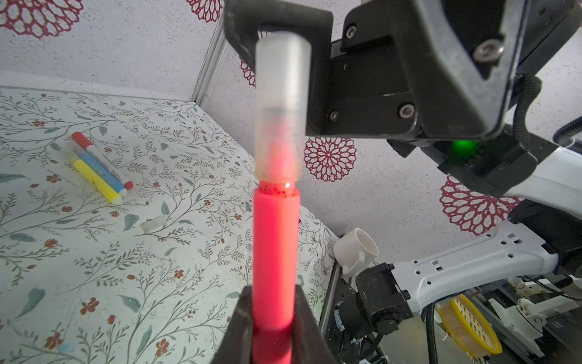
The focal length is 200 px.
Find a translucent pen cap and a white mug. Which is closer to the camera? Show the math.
Translucent pen cap: at (283, 51), depth ≈ 5.7 cm
White mug: at (356, 252), depth ≈ 51.6 cm
Depths: 5.7 < 51.6
Answer: translucent pen cap
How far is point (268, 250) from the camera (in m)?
0.06
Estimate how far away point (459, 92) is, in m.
0.07
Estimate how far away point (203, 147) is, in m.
0.60
